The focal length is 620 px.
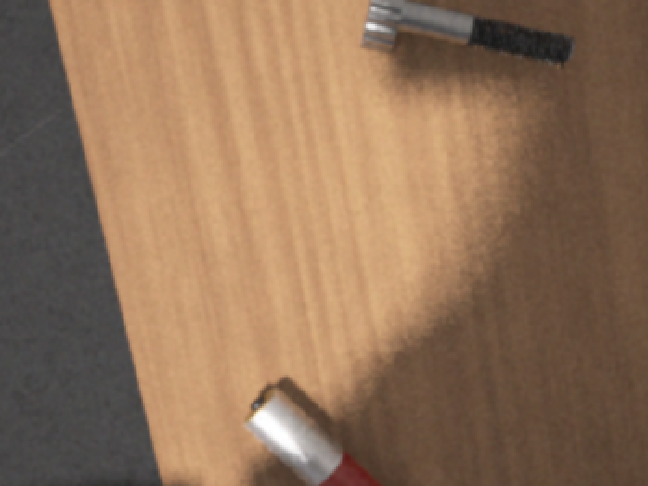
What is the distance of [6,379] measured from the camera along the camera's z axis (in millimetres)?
130

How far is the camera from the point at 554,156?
0.428 feet

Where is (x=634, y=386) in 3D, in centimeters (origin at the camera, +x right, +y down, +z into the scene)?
(6.8, 3.2, 13.4)

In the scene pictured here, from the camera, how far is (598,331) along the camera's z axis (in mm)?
133

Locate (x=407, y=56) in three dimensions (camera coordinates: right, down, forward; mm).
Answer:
(17, -37, 128)

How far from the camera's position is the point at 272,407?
0.400ft

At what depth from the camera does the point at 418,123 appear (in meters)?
0.129

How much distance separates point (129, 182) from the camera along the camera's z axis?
0.128m

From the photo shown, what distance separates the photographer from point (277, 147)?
5.05 inches

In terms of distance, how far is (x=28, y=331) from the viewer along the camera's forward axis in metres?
0.129
